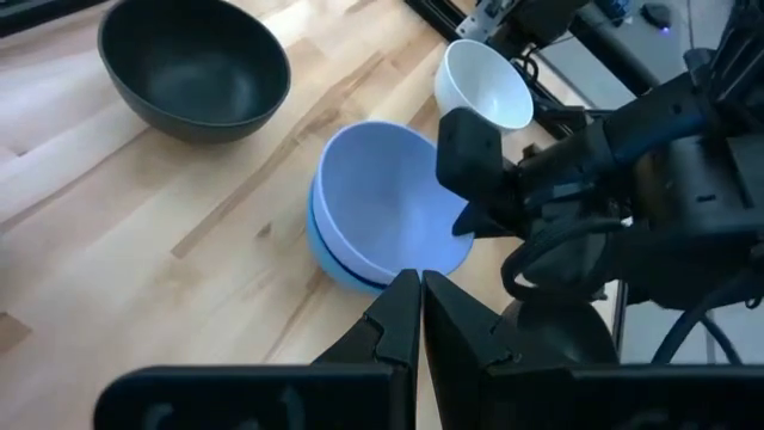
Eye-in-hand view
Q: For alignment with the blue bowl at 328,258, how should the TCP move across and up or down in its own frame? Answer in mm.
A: 56 to the left, 82 down
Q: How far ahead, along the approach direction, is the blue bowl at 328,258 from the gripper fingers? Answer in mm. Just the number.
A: 187
